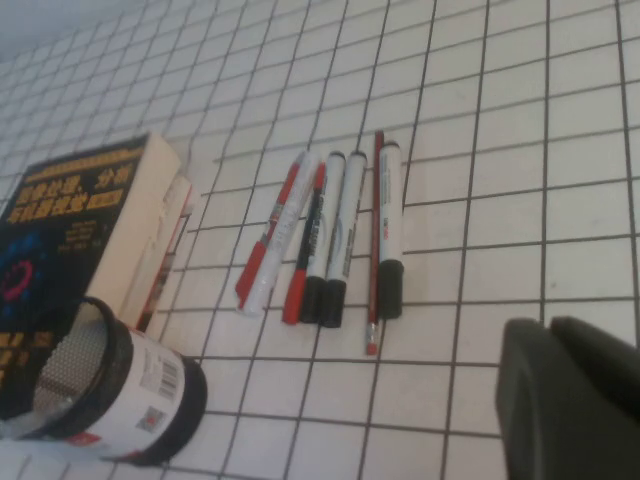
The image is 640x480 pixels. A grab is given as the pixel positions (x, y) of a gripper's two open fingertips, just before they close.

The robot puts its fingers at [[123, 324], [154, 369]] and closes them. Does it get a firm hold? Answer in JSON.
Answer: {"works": false, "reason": "finger_hits_object"}

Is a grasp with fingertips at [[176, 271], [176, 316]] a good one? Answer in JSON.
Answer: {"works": false, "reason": "misses"}

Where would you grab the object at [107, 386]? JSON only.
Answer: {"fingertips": [[101, 344], [109, 297]]}

